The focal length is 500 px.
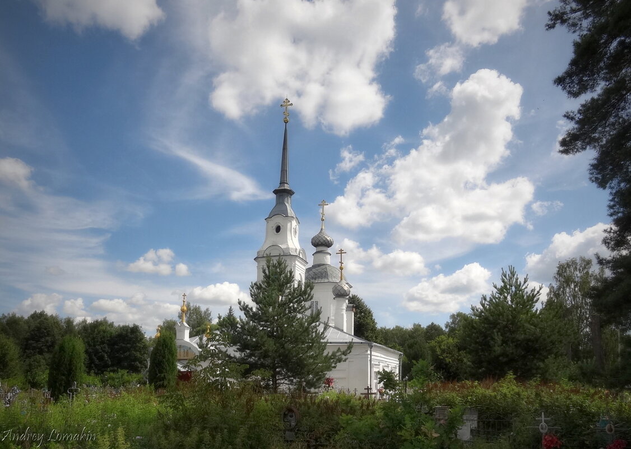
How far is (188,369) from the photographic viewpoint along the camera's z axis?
936cm

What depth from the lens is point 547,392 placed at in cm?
1070

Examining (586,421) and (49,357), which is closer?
(586,421)

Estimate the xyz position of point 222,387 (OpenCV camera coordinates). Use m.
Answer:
(-1.61, 2.83, 8.75)

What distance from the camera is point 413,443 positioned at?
6840mm

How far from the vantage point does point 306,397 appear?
412 inches

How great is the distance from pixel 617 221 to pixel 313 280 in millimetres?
30663

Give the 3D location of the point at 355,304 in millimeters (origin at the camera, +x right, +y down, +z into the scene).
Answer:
(4165, 8448, 53031)

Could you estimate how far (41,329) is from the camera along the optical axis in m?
42.7

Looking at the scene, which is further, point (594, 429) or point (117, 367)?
point (117, 367)

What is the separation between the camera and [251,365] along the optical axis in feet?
55.6

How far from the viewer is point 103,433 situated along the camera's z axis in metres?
8.64

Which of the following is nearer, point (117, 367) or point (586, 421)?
point (586, 421)

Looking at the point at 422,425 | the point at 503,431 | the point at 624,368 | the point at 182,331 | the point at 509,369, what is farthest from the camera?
the point at 182,331

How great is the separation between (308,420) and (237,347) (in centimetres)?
850

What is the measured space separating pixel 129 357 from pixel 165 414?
32813mm

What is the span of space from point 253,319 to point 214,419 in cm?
984

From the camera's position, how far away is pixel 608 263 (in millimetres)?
9383

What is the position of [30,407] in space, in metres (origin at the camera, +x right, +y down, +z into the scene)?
(-5.22, 3.36, 9.22)

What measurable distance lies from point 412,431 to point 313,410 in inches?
115

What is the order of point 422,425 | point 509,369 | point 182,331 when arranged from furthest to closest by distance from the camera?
point 182,331 → point 509,369 → point 422,425

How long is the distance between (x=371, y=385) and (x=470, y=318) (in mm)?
10842

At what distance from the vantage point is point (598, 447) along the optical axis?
8.77 m
